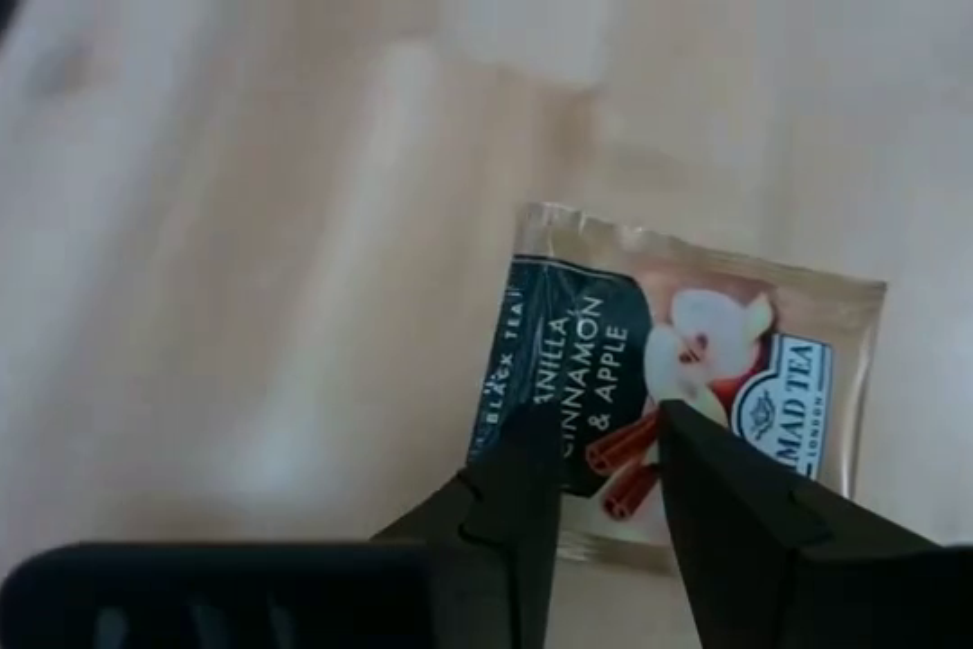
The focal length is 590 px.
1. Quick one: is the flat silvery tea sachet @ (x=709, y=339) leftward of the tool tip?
no
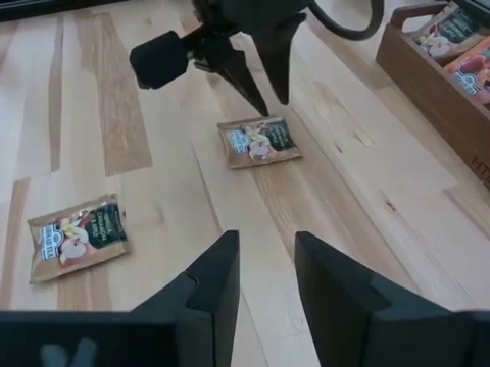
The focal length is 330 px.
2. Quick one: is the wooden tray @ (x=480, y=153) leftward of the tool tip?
no
